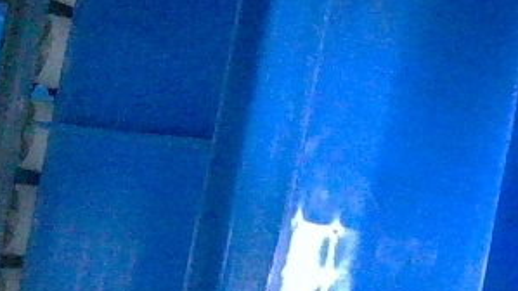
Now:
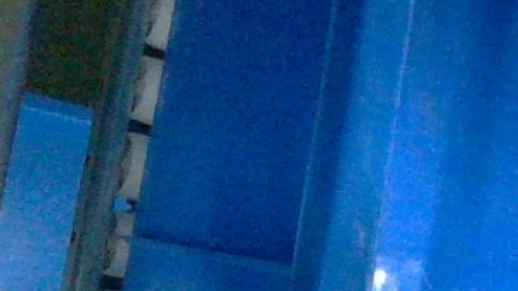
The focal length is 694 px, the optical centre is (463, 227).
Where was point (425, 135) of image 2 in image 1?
[376, 47]
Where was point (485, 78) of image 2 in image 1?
out of view
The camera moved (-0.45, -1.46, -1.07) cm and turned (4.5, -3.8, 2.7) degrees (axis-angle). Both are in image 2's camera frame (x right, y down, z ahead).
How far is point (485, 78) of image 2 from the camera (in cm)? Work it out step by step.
Match in image 1: out of view, so can't triangulate
Depth: about 44.3 cm
